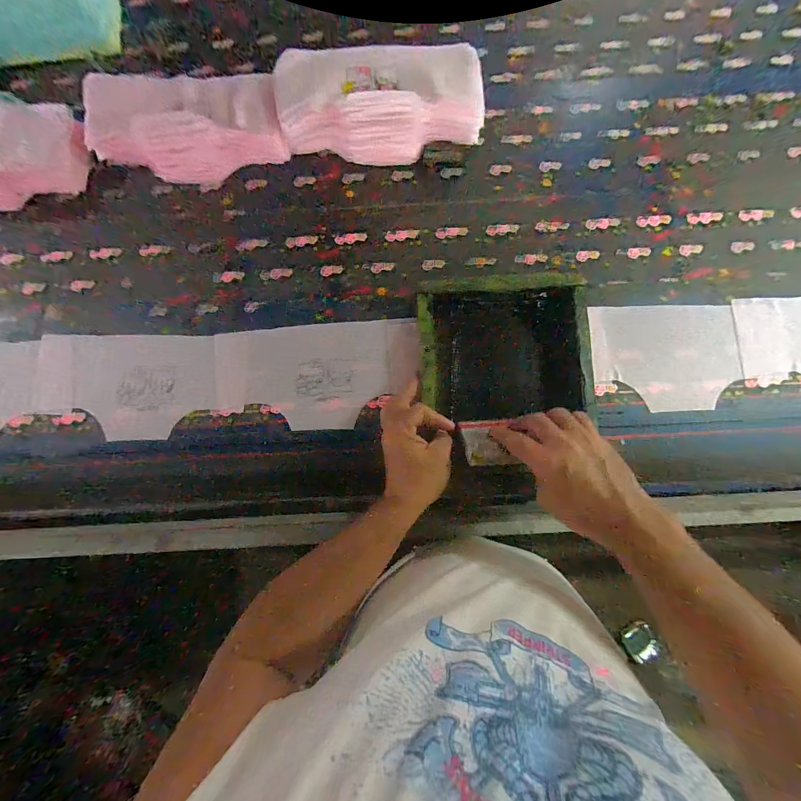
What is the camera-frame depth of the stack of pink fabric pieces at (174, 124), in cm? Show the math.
Opposite edges: (84, 134), (282, 134)
Physical size across the view ≈ 30.2 cm
Size in the image = 282 - 84 = 198 px
Focal length ≈ 340 px
Distance from the camera = focal length · physical size / size in the image = 340 · 30.2 / 198 = 51.9 cm
